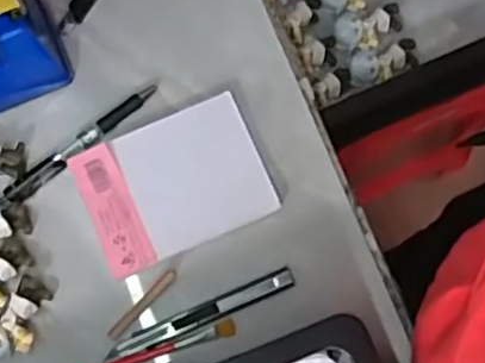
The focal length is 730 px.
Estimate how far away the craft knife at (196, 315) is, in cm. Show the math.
Opposite edges: (112, 358), (294, 278)
Real size across the view ≈ 14.0 cm
Apparent size = √((294 - 112)² + (358 - 278)²) = 199 px
Distance from the camera = focal length · real size / apparent size = 730 · 14.0 / 199 = 51.4 cm
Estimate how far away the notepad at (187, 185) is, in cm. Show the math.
Opposite edges: (90, 221), (258, 150)
Real size across the view ≈ 13.4 cm
Apparent size = √((258 - 90)² + (221 - 150)²) = 182 px
Distance from the camera = focal length · real size / apparent size = 730 · 13.4 / 182 = 53.7 cm
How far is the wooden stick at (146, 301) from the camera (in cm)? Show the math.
Opposite edges: (175, 269), (109, 342)
Real size across the view ≈ 7.0 cm
Apparent size = √((175 - 109)² + (342 - 269)²) = 98 px
Distance from the camera = focal length · real size / apparent size = 730 · 7.0 / 98 = 52.1 cm
